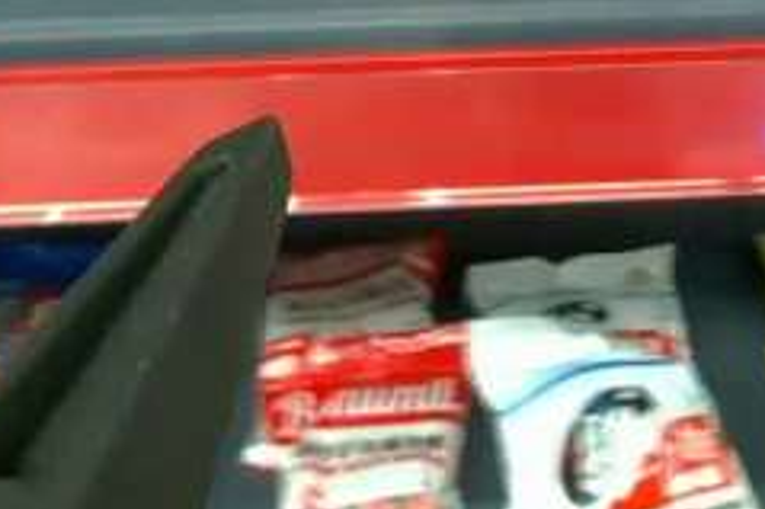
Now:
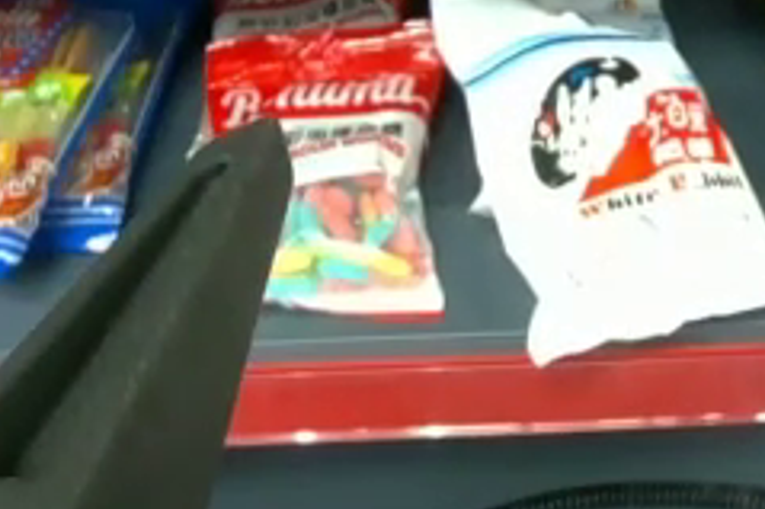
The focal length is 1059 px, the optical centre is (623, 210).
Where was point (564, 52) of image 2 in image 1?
[589, 381]
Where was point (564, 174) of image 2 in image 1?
[589, 495]
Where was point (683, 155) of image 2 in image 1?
[695, 486]
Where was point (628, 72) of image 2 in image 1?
[646, 401]
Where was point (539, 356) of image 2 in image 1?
out of view
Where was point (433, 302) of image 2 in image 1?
out of view
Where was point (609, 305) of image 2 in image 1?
out of view
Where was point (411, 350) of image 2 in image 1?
out of view
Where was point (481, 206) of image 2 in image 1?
out of view
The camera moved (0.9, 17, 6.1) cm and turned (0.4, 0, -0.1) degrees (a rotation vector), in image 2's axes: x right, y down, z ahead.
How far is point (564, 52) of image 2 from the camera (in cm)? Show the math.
Match in image 1: (589, 381)
Lens distortion: small
With the camera's turn undone = (589, 381) rotated by (-0.4, 0, 0.1) degrees = (589, 389)
Disparity in y = 389 - 52 = 337 px
Pixels from centre = 389 - 210 = 179 px
Depth = (focal length × move down - pixels from centre × move ahead) / disparity = (1059 × 17 - 179 × 6.1) / 337 = (18003 - 1091.9) / 337 = 16911.1 / 337 = 50.2 cm
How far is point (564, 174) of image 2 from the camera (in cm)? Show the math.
Match in image 1: (589, 495)
Lens distortion: small
With the camera's turn undone = (589, 495) rotated by (-0.4, 0, 0.1) degrees = (588, 503)
Disparity in y = 503 - 174 = 329 px
Pixels from centre = 503 - 210 = 293 px
Depth = (focal length × move down - pixels from centre × move ahead) / disparity = (1059 × 17 - 293 × 6.1) / 329 = (18003 - 1787.3) / 329 = 16215.7 / 329 = 49.3 cm
